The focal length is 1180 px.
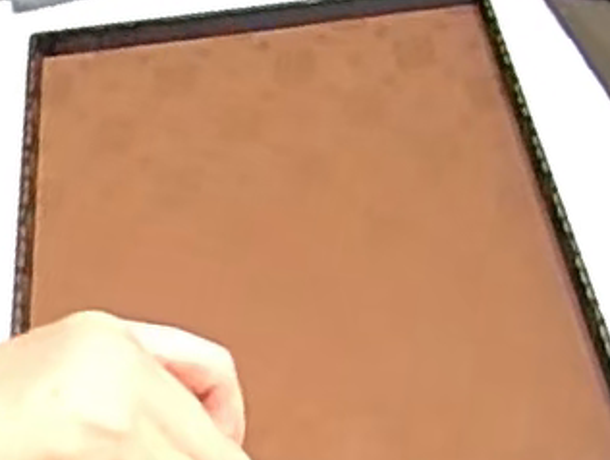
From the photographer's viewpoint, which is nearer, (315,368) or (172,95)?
(315,368)

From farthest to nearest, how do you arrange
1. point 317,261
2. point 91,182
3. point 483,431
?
point 91,182, point 317,261, point 483,431

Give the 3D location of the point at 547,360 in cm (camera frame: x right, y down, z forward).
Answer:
(14.2, 7.6, 68.3)

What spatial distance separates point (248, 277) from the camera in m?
0.756

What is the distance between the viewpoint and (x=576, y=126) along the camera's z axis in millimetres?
835

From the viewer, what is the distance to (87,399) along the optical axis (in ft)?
0.883

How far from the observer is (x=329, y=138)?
83.7cm

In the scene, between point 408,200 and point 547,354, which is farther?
point 408,200

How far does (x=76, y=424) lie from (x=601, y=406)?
17.80 inches

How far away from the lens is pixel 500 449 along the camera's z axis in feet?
2.102

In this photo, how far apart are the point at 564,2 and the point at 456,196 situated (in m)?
0.262

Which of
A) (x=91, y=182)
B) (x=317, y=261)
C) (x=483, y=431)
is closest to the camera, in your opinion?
(x=483, y=431)

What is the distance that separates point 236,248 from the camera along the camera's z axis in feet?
2.529

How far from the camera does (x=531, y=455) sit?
0.636 meters

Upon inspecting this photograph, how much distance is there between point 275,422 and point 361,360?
0.064 metres

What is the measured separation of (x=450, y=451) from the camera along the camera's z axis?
644 mm

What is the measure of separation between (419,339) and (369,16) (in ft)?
1.074

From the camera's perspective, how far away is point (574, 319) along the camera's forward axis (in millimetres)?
705

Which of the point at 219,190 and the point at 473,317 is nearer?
the point at 473,317

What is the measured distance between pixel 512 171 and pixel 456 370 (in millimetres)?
163

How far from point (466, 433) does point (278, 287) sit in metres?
0.162

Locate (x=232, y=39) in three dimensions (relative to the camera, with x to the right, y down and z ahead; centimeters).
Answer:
(-5.5, -14.6, 91.1)

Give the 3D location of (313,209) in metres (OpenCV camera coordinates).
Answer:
(0.006, -0.013, 0.785)
